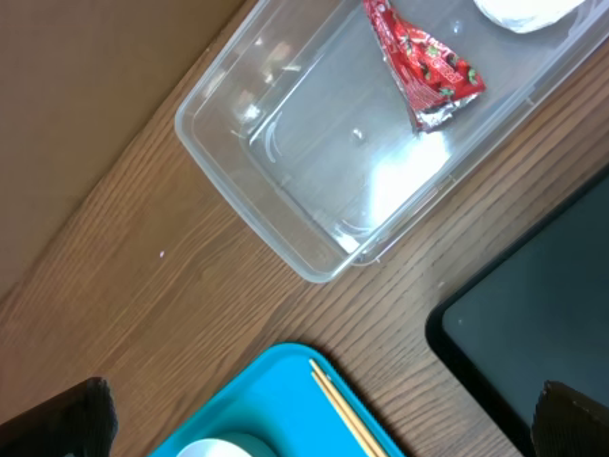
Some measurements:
Prompt: What's the vertical misalignment between the gripper heading and the red wrapper at (x=438, y=80), seen in the wrist cam (centimeters)? Round it. Write numbers in words.
Response: Up by four centimetres

Prompt: The gripper needs to line up with the red wrapper at (x=438, y=80); what side-to-side move does that take (centimeters)? Round it. Write numbers in words.
Response: Right by ten centimetres

Prompt: Is the red wrapper at (x=438, y=80) beyond where the jaws end up after a 19 centimetres advance along their pointing direction? (Y/N)
Response: Y

